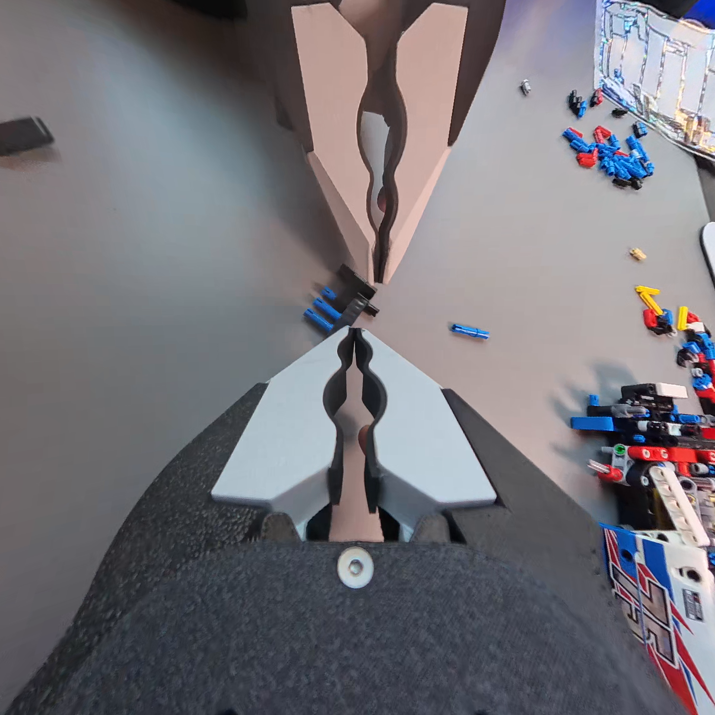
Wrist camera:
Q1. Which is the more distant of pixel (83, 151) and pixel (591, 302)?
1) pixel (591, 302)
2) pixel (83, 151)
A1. 1

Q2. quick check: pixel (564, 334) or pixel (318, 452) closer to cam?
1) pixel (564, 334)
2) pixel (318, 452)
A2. 2

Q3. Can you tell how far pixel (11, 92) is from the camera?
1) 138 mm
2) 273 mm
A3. 1

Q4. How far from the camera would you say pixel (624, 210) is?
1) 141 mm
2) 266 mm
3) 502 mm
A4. 2

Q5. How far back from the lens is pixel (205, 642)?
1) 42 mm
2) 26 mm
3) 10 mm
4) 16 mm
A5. 1

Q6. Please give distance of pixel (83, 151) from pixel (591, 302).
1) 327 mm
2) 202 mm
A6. 1

